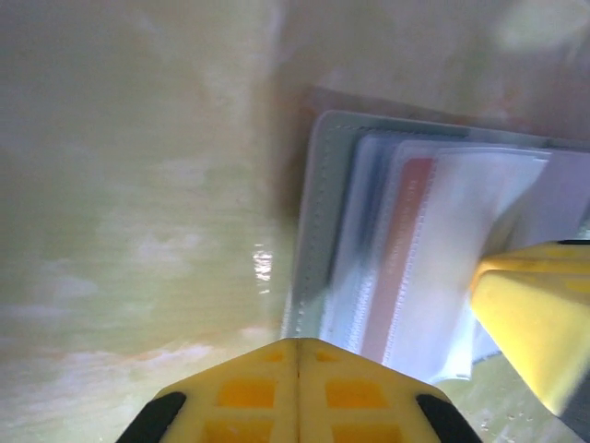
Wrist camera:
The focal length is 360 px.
Question: Which one is more in the foreground, the surface at <538, 192> or the surface at <85, 154>?
Answer: surface at <85, 154>

Question: Determine whether the surface at <356, 359> is located at a distance greater than 50 millimeters from the camera. (yes/no)
Answer: yes

Question: depth of the surface at <336, 395>
Answer in millimetres. Just the number.
Answer: 66

Question: Looking at this photo, what's the depth of the surface at <542, 138> in millimetres? Just the number.
Answer: 138

Question: What's the camera-distance offset of the surface at <423, 172> beyond the surface at <143, 144> in millimetres? Just the number.
Answer: 29

